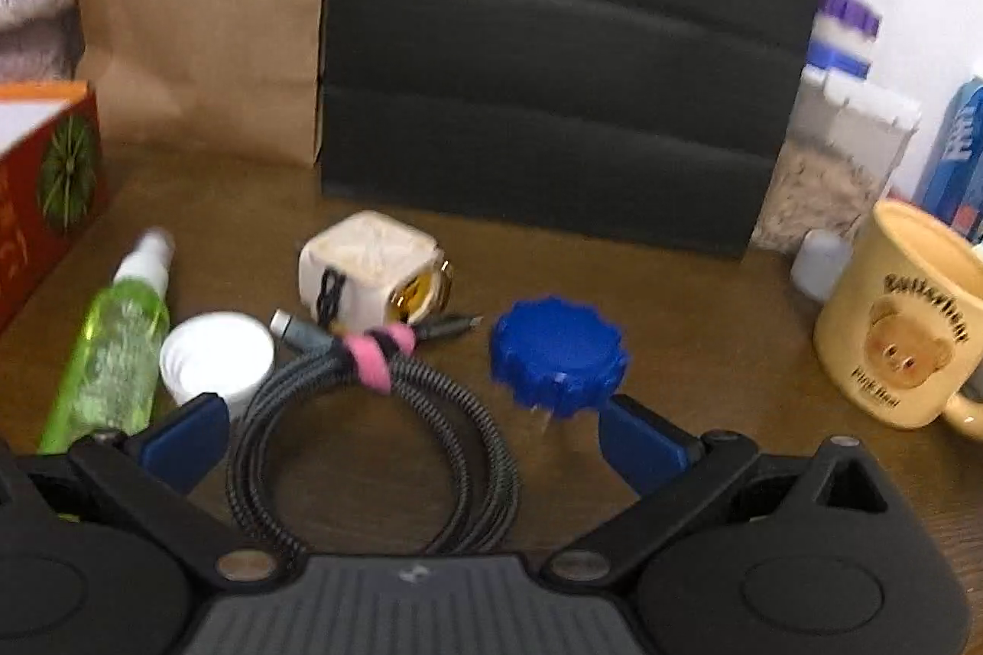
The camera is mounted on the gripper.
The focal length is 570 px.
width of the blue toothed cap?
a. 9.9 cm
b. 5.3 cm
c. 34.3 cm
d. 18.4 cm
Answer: b.
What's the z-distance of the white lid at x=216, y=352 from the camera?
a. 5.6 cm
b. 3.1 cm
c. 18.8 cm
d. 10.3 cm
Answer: c.
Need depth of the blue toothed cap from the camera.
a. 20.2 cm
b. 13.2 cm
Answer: a.
